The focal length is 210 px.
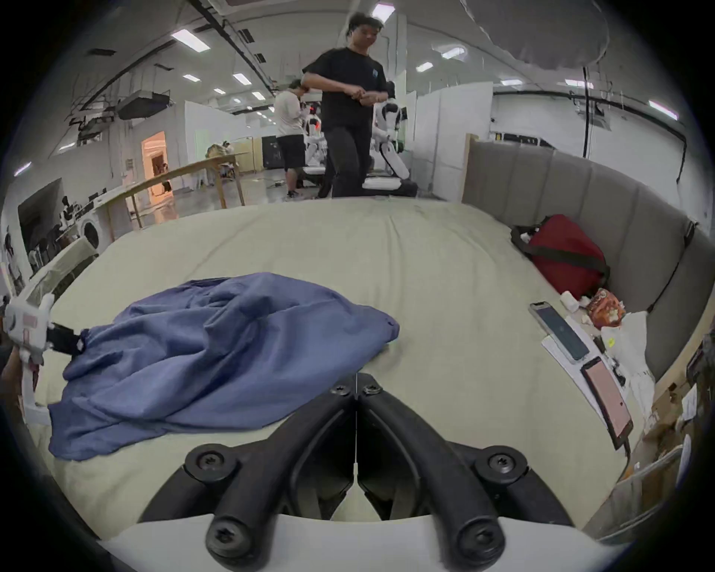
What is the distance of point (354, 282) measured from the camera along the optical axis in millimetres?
353

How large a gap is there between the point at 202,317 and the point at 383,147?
7.956 ft

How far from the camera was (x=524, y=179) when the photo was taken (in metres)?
0.520

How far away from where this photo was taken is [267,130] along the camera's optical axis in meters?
5.410

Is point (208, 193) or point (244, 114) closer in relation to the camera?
point (208, 193)

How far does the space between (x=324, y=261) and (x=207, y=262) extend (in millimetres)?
278

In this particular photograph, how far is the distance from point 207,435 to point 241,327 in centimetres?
12.4

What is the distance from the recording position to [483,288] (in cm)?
34.7

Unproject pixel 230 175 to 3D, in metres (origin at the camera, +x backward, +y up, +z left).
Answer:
(-5.162, 3.384, 3.906)

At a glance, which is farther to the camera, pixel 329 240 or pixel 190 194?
pixel 190 194

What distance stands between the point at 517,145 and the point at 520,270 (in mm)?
527

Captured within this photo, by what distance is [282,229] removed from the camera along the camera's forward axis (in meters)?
0.550

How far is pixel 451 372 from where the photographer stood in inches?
8.51

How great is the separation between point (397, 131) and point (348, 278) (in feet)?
7.488

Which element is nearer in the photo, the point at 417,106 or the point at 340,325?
the point at 340,325

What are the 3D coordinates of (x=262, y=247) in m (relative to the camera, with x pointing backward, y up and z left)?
(-0.464, 0.093, 0.226)

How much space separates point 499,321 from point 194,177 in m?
7.474

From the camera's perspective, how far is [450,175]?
245.5cm

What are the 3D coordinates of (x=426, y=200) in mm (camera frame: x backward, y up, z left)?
(-891, 393, -319)

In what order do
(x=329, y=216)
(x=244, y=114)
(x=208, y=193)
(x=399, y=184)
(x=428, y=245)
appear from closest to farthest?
(x=428, y=245), (x=329, y=216), (x=399, y=184), (x=208, y=193), (x=244, y=114)

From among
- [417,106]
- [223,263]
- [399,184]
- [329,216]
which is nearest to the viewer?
[223,263]

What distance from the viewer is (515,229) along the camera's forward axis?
1.717 ft

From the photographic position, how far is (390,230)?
54.7cm
